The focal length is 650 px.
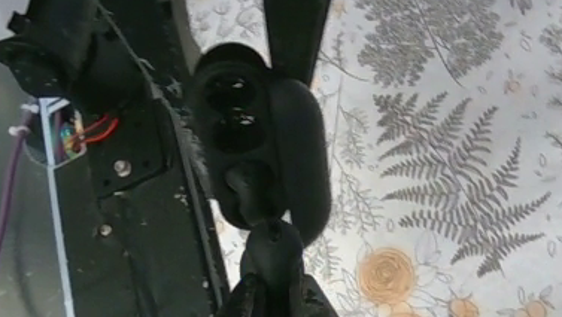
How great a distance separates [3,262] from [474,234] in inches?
15.97

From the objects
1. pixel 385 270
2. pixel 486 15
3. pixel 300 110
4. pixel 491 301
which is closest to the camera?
pixel 300 110

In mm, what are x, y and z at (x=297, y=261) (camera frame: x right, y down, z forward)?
(4, 23, 144)

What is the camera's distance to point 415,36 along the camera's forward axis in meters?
0.497

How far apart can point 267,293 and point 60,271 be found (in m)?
0.445

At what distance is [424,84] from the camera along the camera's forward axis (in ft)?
1.575

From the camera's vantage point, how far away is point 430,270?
429 mm

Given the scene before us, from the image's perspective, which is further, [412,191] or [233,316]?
[412,191]

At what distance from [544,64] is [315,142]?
0.323m

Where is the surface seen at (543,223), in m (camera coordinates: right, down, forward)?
(0.169, 0.043, 0.413)

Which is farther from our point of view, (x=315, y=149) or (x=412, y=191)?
(x=412, y=191)

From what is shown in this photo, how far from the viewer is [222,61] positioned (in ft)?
0.622

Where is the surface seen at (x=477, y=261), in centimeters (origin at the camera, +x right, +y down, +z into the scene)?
(12.9, 6.8, 41.9)

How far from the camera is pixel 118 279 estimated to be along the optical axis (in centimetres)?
51.5

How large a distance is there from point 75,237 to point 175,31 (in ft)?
1.310

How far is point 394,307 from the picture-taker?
428 mm

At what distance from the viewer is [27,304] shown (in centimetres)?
54.2

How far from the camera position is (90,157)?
0.567 meters

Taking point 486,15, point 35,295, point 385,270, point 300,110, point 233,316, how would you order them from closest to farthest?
point 233,316 < point 300,110 < point 385,270 < point 486,15 < point 35,295

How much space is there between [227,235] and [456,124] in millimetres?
190

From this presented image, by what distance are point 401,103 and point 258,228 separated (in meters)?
0.350

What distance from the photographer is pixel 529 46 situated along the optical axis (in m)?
0.459
